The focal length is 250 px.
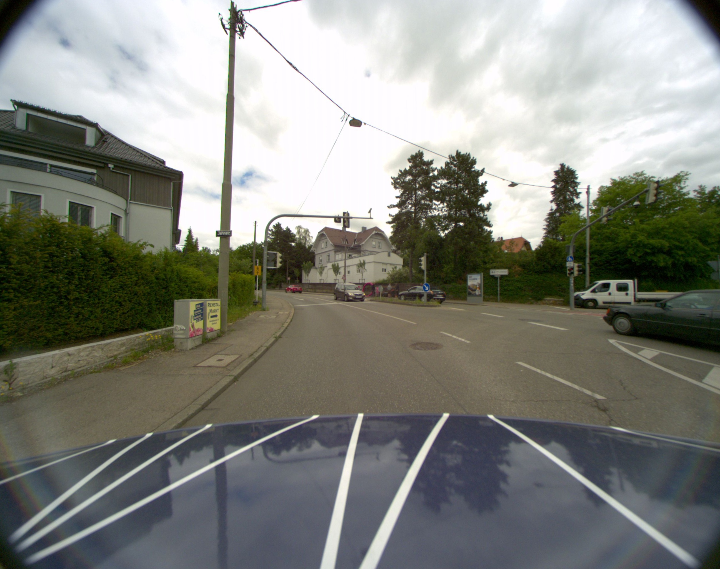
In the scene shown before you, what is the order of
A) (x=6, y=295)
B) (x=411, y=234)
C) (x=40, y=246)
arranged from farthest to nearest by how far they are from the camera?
(x=411, y=234) → (x=40, y=246) → (x=6, y=295)

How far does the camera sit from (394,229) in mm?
31747

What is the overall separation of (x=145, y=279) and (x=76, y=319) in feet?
6.05

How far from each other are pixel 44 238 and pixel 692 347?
13622mm

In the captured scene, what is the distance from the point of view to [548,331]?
8.53 m

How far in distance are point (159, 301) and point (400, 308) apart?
1222 centimetres

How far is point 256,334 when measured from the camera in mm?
8272

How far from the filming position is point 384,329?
9.24m

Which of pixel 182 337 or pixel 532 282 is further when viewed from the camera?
pixel 532 282

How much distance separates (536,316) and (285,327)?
40.7 feet

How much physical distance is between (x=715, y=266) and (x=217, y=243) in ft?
102

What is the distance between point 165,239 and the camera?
62.9 ft

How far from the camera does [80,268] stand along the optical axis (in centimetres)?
472

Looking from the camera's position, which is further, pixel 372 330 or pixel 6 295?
pixel 372 330

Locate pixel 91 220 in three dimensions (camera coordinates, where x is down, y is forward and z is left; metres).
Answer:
(-4.07, 15.44, 16.51)

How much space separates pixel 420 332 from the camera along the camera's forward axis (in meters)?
8.41

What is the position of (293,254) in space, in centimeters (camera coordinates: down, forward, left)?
(-779, 6060, 1620)

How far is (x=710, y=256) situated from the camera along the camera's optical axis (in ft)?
63.5

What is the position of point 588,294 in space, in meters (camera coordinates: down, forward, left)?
(0.53, 18.82, -16.89)

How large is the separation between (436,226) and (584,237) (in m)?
12.7

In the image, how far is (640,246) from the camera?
18.4 m

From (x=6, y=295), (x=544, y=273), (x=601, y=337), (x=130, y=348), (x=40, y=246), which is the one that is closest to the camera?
(x=6, y=295)
